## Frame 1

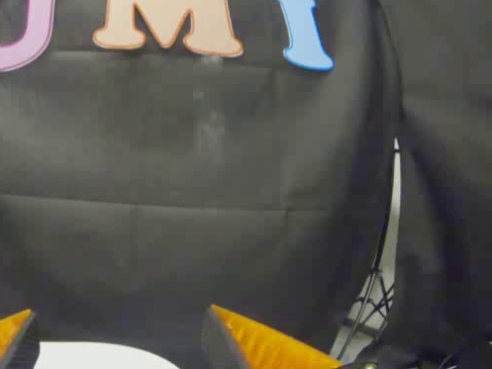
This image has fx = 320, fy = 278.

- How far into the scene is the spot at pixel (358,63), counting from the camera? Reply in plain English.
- 0.882 m or so.
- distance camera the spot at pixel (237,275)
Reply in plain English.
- Close to 0.698 m.
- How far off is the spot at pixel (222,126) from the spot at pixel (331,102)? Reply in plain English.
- Estimated: 0.321 m.
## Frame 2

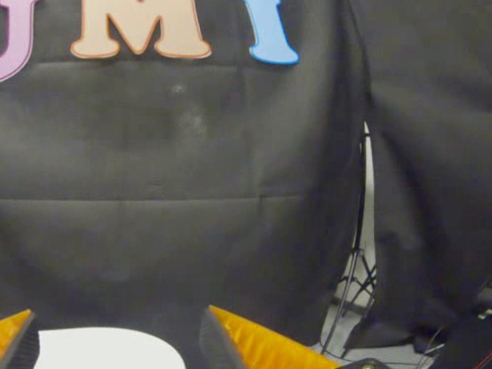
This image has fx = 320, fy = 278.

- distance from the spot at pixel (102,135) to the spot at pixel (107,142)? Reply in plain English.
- Roughly 0.025 m in a straight line.
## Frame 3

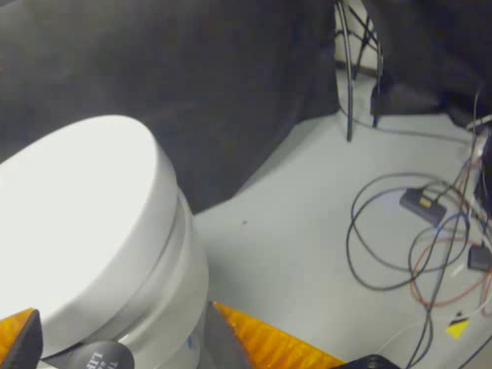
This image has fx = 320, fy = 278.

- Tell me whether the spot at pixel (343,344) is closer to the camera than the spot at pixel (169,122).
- yep
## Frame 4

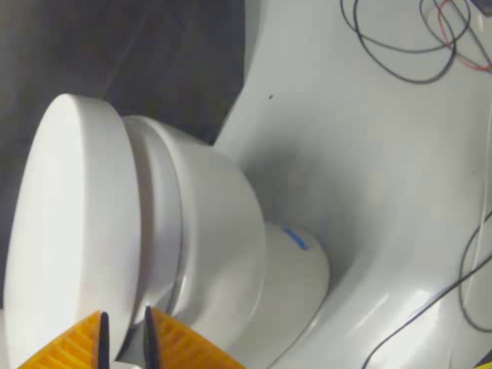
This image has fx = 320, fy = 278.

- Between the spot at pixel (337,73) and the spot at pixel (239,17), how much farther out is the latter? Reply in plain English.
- My estimate is 0.174 m.
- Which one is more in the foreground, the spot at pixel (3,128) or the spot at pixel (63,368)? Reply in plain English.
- The spot at pixel (63,368), it seems.
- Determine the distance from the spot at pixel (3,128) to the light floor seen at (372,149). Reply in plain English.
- Somewhere around 0.655 m.
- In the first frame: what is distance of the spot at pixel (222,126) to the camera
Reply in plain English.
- It's 0.715 m away.
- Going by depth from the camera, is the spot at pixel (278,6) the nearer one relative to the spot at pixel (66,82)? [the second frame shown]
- nope
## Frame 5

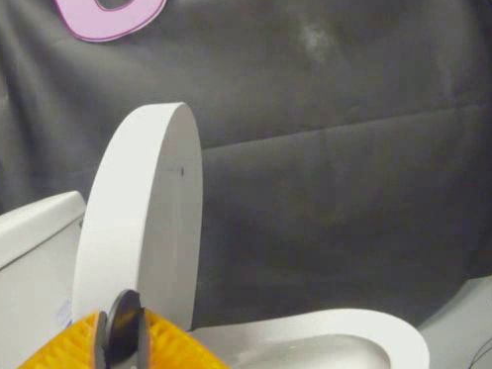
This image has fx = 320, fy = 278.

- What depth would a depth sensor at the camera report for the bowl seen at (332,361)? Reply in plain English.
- Roughly 0.414 m.
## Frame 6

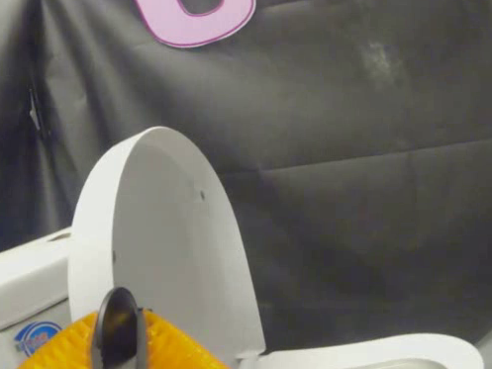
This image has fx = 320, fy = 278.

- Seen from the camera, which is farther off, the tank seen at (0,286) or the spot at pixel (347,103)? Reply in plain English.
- The spot at pixel (347,103) is the farther one.
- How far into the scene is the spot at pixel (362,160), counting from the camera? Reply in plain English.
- Roughly 0.631 m.
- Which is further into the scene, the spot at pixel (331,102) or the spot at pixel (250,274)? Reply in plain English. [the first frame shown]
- The spot at pixel (331,102) is farther.
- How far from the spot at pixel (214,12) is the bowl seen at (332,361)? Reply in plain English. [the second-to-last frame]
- The distance is about 0.764 m.
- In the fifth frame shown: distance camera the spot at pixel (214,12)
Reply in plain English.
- I'd estimate 0.612 m.
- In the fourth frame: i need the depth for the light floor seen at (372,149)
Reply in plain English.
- Looks like 0.480 m.
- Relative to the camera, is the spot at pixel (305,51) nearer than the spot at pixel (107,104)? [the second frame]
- nope
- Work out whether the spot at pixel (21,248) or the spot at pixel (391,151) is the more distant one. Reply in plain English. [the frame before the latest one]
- The spot at pixel (391,151), I'd say.
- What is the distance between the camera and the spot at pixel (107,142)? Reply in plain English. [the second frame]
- About 0.690 m.
